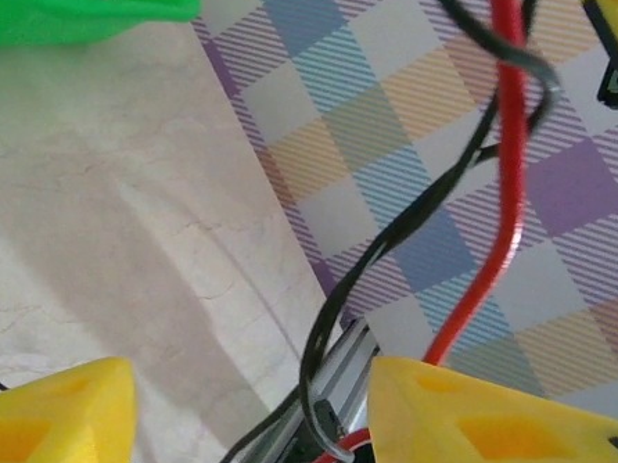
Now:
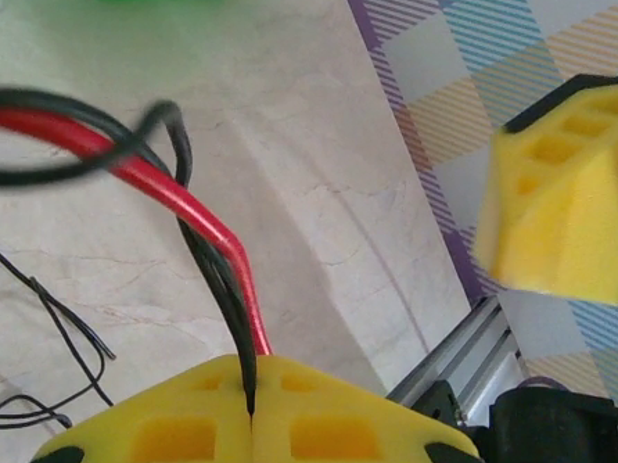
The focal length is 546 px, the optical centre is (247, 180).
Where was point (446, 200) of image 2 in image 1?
[311, 232]
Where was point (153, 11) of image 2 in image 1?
[13, 60]
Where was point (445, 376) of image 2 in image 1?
[325, 395]
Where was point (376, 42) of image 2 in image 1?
[235, 90]
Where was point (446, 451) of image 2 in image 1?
on the gripper
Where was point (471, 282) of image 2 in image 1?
[340, 307]
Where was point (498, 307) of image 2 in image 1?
[366, 327]
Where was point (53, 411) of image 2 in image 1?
out of view
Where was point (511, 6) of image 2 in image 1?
[349, 54]
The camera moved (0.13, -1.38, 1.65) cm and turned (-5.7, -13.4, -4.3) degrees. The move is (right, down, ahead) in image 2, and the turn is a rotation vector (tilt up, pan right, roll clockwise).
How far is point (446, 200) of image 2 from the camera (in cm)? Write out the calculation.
Same point in image 1: (311, 232)
Lens distortion: small
Corrected for the turn = (311, 232) rotated by (5.7, 13.4, 4.3) degrees = (444, 189)
Parallax in y = 189 - 200 = -11 px
Pixels from centre = 189 - 180 = 9 px
Depth = (focal length * move down - pixels from centre * move ahead) / parallax = (546 * (-1.38) - 9 * 1.65) / (-11) = (-753.48 - 14.85) / (-11) = -768.33 / (-11) = 69.8 cm
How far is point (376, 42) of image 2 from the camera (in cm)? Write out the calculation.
Same point in image 1: (235, 90)
Lens distortion: small
Corrected for the turn = (235, 90) rotated by (5.7, 13.4, 4.3) degrees = (375, 34)
Parallax in y = 34 - 42 = -8 px, too small to triangulate
Estimated depth ~ 72.6 cm
